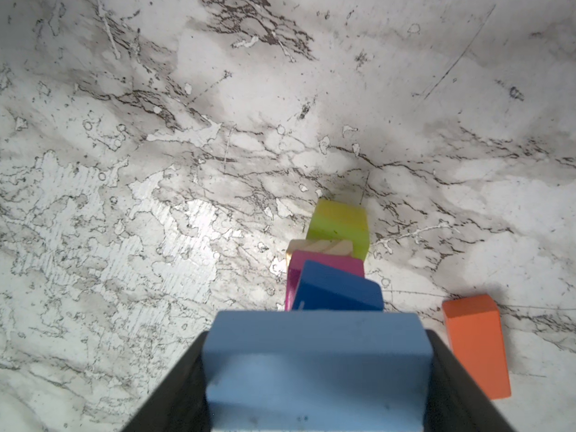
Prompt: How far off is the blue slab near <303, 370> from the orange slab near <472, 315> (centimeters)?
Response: 14.2 centimeters.

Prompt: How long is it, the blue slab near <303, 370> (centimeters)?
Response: 5.8 centimeters.

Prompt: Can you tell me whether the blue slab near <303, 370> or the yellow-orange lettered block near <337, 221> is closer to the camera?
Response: The blue slab.

